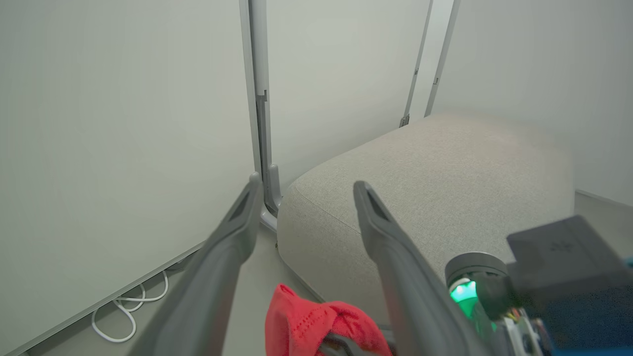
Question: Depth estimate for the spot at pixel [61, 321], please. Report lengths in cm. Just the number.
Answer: 51.8

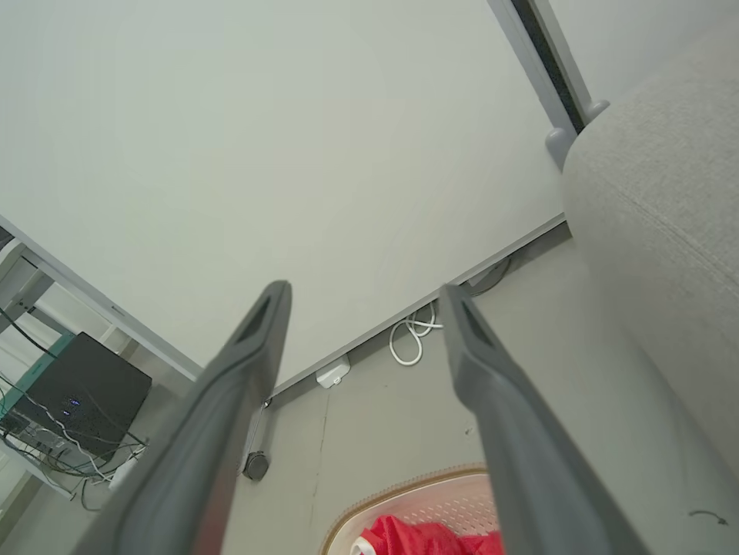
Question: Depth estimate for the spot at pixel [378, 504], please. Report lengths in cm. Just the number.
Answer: 48.1

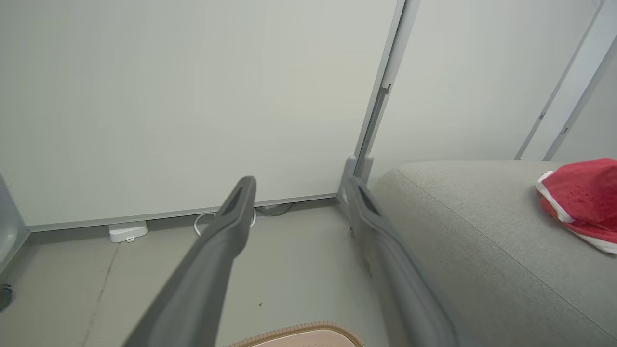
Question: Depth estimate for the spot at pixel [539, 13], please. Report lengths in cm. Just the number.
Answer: 86.2

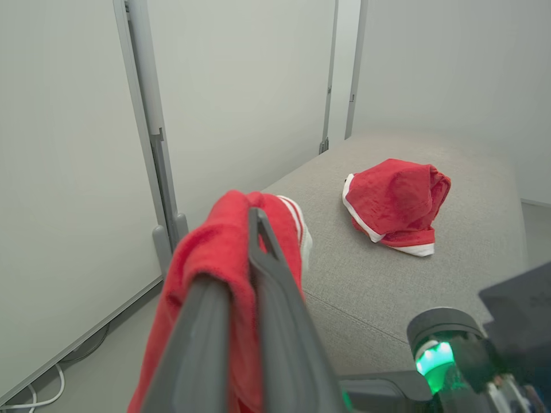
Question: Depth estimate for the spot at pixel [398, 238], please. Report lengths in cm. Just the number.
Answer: 47.4

